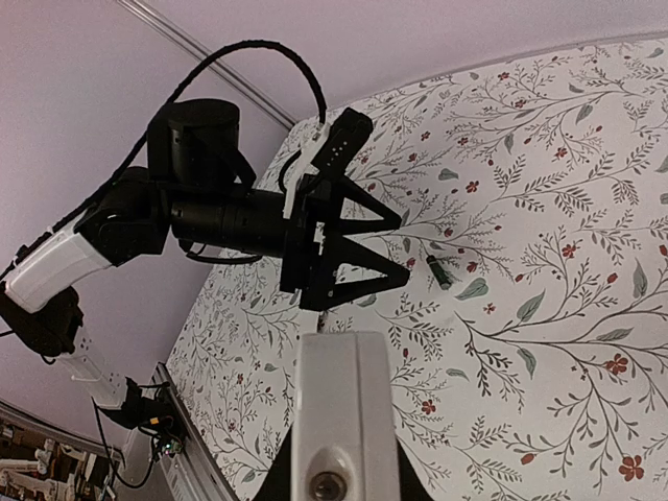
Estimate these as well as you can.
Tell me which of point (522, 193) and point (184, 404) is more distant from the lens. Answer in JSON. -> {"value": "point (184, 404)"}
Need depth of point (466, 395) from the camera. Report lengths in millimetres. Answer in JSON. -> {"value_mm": 268}
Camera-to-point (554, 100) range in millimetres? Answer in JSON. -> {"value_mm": 335}
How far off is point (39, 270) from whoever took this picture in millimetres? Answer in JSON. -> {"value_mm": 289}
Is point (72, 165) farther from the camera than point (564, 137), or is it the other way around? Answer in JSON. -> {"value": "point (72, 165)"}
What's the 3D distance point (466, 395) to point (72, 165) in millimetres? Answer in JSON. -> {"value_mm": 853}
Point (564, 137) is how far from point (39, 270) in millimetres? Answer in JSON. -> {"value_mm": 574}
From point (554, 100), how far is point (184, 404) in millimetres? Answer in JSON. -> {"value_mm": 773}
